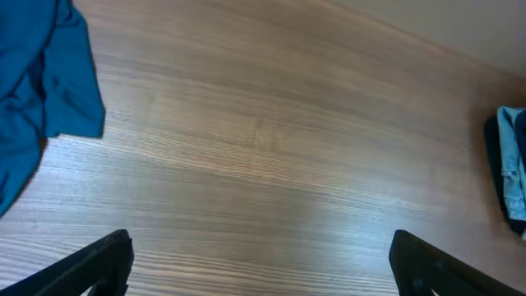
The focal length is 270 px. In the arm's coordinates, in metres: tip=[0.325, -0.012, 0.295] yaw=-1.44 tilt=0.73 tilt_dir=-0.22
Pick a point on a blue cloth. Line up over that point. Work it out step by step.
Blue cloth: at (50, 95)
Spot straight below the gripper: (199, 216)
Gap right in the picture ≈ -0.201 m
Gap up in the picture ≈ 0.153 m
Picture right, in the arm's axes = (cos(yaw), sin(yaw)) = (cos(-1.44), sin(-1.44)) = (0.130, -0.991)
Picture up, in the arm's axes = (-sin(yaw), cos(yaw)) = (0.991, 0.130)
Move = gap right × picture right + gap up × picture up = -0.201 × (0.130, -0.991) + 0.153 × (0.991, 0.130) = (0.125, 0.219) m
Target = tip + move = (0.325, -0.012) + (0.125, 0.219) = (0.450, 0.207) m
Distance to move = √(0.125² + 0.219²) = 0.252 m
Lined up to begin with (within 0.02 m)? 0.252 ≥ 0.02, so no
